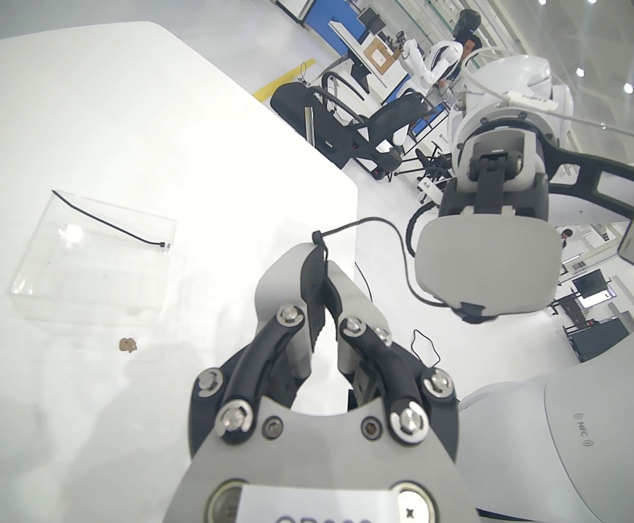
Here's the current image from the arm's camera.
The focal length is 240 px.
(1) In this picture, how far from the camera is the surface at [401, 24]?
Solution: It's 403.3 cm away.
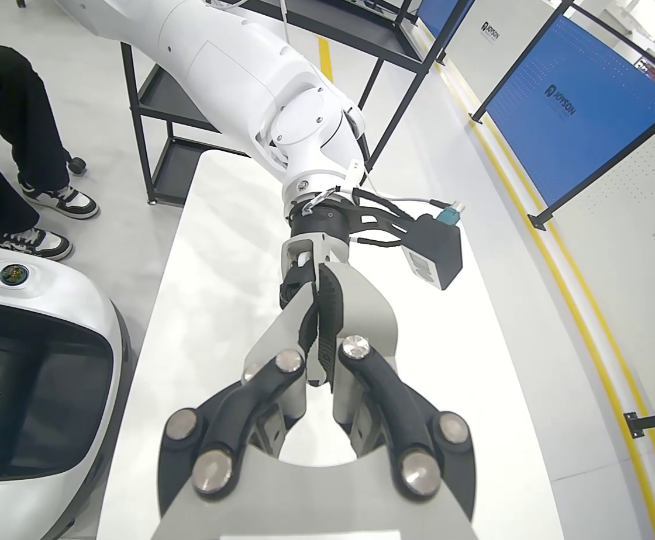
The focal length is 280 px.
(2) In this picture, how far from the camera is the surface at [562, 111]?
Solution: It's 130.9 cm away.
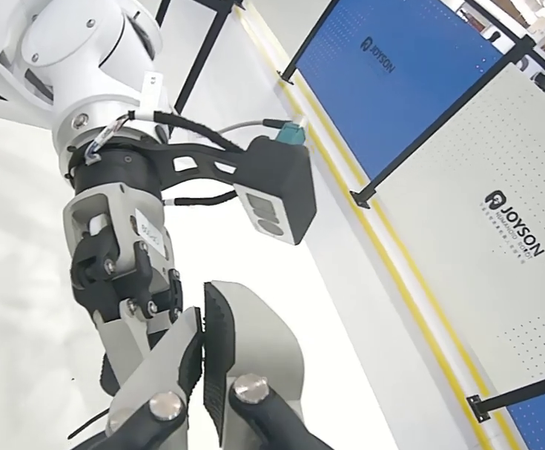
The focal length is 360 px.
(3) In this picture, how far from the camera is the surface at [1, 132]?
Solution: It's 41.2 cm away.
